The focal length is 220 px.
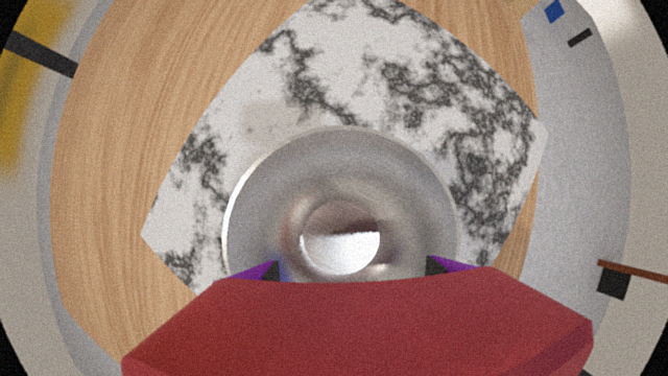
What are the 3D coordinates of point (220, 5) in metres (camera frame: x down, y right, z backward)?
(-0.237, -0.147, -0.195)

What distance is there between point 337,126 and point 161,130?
0.206 metres

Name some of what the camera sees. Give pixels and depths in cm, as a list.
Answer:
- bowl (340, 209): 18.7 cm

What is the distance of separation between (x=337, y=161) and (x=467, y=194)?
132mm

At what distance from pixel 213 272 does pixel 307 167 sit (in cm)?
14.3

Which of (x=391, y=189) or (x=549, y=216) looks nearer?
(x=391, y=189)

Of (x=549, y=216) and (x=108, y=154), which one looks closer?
(x=108, y=154)

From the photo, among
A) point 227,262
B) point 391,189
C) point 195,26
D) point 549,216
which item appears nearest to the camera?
point 227,262

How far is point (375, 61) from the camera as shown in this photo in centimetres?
19.3

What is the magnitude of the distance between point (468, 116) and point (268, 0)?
26.5 cm

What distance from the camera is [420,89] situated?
0.193 metres

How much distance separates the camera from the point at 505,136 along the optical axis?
0.192m

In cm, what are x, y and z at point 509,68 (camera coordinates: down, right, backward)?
(-15.3, 22.6, -19.4)

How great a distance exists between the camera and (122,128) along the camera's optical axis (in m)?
0.192

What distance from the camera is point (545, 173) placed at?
3.672 feet

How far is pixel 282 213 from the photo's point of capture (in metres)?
0.178

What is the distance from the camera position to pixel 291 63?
19.3 centimetres

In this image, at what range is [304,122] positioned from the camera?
0.192 metres
